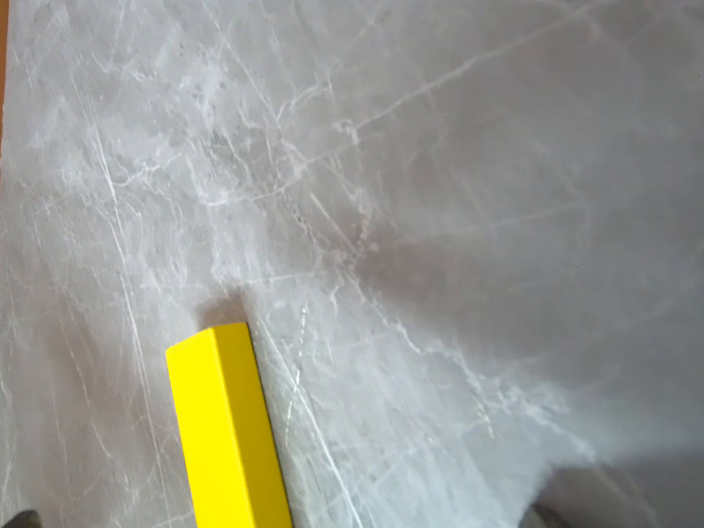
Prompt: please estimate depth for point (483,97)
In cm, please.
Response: 11.1 cm

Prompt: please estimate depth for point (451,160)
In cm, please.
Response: 11.6 cm

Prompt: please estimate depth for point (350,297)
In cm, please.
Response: 13.4 cm

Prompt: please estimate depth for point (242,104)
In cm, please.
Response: 15.9 cm

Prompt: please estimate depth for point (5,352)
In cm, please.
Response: 32.2 cm

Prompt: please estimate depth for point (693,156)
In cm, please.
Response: 9.1 cm

